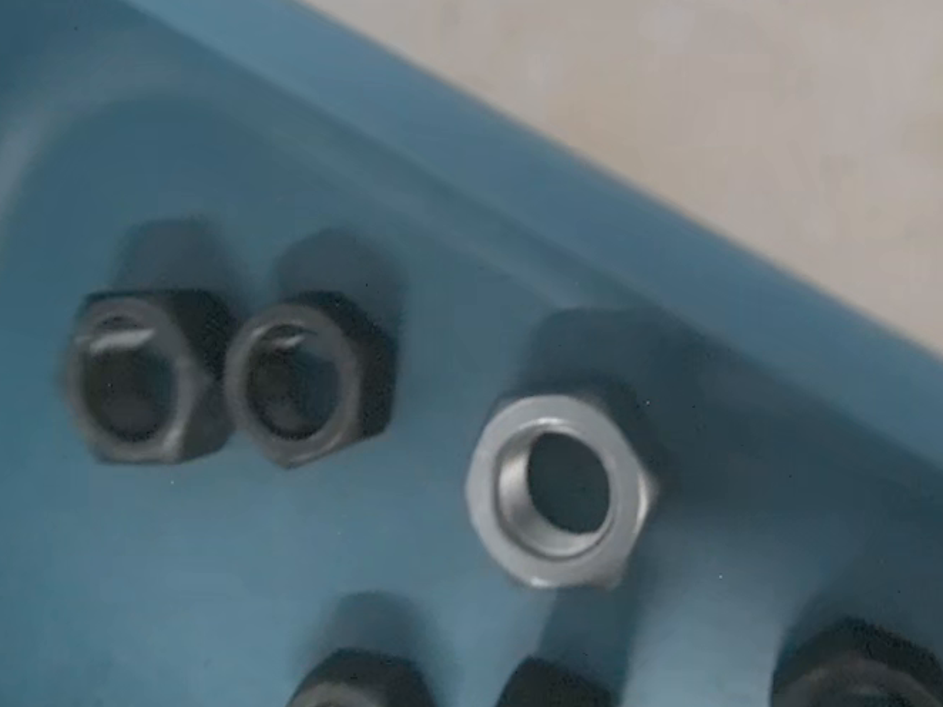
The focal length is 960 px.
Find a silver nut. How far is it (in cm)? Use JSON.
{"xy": [560, 473], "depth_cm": 13.0}
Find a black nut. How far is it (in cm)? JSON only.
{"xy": [863, 699], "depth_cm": 11.8}
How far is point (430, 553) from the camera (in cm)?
14.2
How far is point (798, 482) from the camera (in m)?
0.124
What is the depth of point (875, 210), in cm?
11.9
